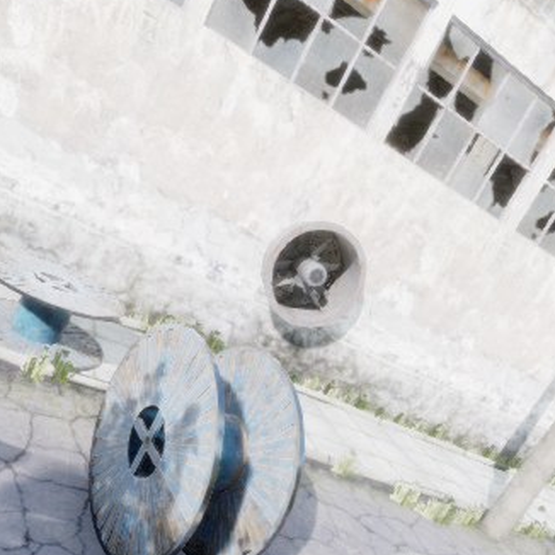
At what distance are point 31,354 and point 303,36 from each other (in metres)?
21.6

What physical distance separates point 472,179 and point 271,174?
7.31 m

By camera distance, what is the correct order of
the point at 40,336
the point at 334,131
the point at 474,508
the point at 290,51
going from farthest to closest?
the point at 290,51 → the point at 334,131 → the point at 474,508 → the point at 40,336

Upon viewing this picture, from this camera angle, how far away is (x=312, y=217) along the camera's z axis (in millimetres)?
11627

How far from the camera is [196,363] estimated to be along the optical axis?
4.29 meters

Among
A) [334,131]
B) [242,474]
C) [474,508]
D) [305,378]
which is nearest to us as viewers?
[242,474]

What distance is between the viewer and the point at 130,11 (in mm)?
9727

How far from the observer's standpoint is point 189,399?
4.18 m

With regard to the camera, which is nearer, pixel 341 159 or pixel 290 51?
pixel 341 159

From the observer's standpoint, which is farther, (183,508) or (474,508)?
(474,508)

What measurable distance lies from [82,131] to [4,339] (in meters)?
4.28

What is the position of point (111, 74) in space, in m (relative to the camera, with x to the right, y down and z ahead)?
(-2.86, -3.38, 9.86)

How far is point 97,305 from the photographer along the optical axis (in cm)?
783

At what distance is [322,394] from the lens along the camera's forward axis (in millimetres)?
12112

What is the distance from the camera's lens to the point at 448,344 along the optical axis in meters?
13.6

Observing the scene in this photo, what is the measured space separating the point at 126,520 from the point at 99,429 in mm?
1105

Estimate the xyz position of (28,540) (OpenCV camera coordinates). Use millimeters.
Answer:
(-2055, 2167, 4162)

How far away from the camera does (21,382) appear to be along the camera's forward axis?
6.51 m

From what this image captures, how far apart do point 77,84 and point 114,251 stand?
9.48ft

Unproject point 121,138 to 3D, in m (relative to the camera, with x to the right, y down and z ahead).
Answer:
(-2.81, -2.40, 10.16)

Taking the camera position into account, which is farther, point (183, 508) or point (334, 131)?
point (334, 131)

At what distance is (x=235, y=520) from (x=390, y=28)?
12807 mm

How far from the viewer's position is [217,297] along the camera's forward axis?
11459mm
